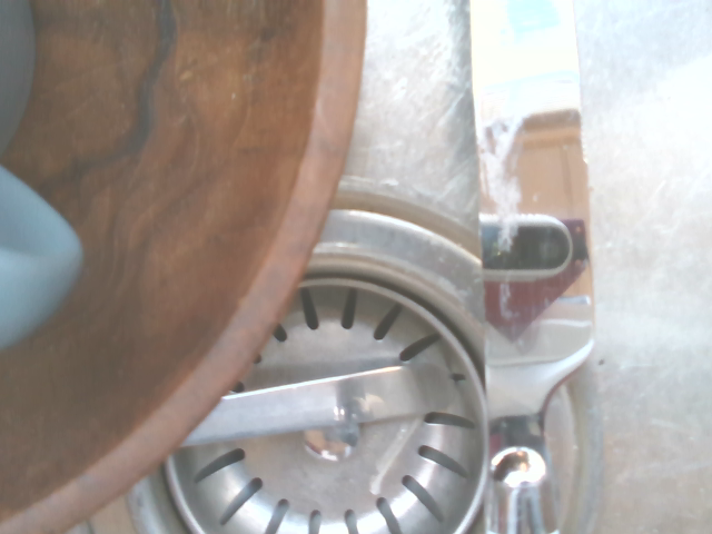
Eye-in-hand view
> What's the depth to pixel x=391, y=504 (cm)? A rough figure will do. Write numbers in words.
seventeen centimetres
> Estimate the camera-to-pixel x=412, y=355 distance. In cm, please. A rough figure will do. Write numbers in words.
seventeen centimetres
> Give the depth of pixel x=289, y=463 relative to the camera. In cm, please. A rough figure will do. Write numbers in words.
seventeen centimetres
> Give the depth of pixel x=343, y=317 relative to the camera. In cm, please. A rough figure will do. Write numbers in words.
seventeen centimetres
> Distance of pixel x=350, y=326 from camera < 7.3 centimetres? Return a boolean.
false
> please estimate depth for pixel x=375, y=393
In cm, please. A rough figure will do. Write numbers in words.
sixteen centimetres
